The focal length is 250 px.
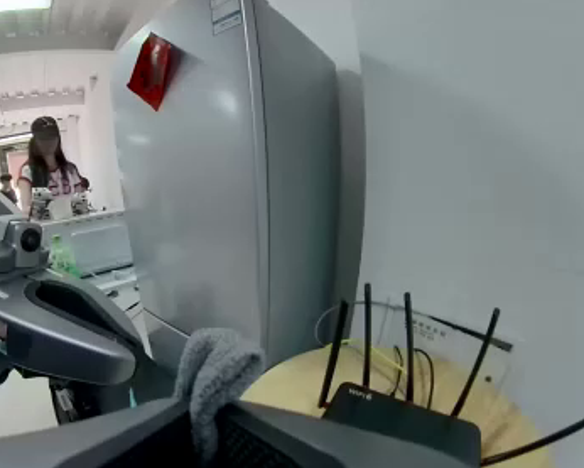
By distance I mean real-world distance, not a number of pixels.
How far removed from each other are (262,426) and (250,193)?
1.422ft

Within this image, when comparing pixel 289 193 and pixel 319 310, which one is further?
pixel 319 310

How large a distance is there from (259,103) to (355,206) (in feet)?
1.723

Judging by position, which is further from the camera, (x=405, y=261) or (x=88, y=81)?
(x=88, y=81)

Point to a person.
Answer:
[49,161]

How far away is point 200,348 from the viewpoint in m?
0.095

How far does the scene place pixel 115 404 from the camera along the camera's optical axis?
0.515 m

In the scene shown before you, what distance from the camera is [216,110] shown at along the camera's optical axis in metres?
0.473

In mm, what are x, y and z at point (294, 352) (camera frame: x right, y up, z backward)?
(23, -359, -752)

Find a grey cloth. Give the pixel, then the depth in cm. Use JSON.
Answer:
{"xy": [215, 360], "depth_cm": 9.0}

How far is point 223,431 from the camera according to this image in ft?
0.263

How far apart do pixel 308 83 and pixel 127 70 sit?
19.38 inches

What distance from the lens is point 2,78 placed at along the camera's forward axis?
195.6 centimetres

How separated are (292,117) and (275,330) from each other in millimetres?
502

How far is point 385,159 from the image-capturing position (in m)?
0.626

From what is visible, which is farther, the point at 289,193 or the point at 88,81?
the point at 88,81

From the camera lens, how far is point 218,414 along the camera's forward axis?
0.268 feet

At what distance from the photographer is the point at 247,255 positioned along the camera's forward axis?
505 mm

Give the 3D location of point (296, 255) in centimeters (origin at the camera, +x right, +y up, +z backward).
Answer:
(1.1, -5.4, -65.6)
